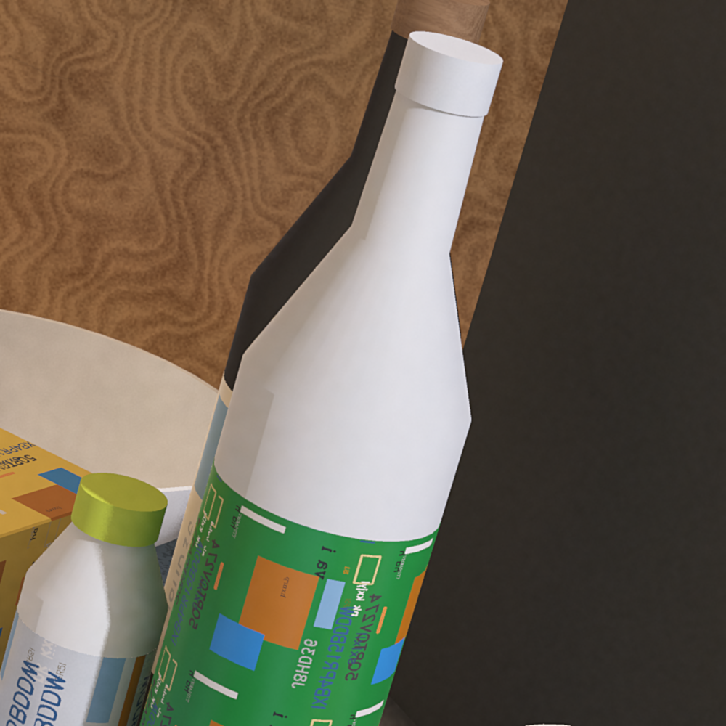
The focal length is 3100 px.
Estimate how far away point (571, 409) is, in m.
1.15
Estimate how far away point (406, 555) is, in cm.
98.3
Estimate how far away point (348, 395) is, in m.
0.96
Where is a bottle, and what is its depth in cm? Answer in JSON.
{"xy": [90, 613], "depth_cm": 102.0}
